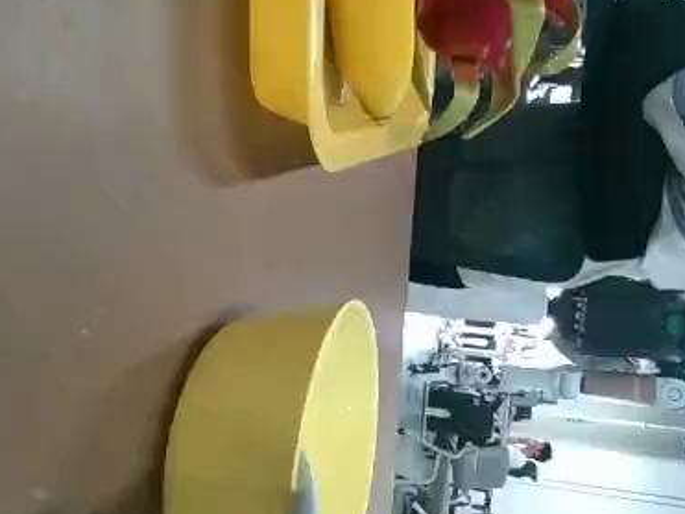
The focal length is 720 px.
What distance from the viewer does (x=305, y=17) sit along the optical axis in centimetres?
23.0

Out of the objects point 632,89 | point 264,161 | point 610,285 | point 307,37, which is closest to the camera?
point 307,37

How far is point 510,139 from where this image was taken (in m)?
1.289

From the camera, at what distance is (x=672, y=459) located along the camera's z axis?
6.428m

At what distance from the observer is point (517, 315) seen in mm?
2149

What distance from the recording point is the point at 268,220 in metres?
0.294

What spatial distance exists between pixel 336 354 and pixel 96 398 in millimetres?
114

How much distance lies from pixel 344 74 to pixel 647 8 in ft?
3.128

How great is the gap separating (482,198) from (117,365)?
1.161 m

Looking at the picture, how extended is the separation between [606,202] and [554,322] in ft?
3.323

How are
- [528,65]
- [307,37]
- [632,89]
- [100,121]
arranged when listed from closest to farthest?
[100,121], [307,37], [528,65], [632,89]

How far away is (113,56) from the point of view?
0.180 metres

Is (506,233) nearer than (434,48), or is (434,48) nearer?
(434,48)

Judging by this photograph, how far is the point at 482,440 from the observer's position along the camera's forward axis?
5619 mm

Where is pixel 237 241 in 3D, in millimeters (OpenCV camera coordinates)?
(-39, -5, 263)

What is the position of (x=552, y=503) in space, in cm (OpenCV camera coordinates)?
(182.6, 214.2, 604.5)

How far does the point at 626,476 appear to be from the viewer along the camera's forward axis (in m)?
6.283

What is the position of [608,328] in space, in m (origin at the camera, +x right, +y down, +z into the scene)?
(0.761, 0.206, 2.036)

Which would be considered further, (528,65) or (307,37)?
(528,65)

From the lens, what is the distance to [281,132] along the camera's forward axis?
0.300 meters

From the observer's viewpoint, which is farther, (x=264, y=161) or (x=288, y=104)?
(x=264, y=161)

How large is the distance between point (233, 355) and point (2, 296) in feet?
0.283

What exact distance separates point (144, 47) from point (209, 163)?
5.0 cm
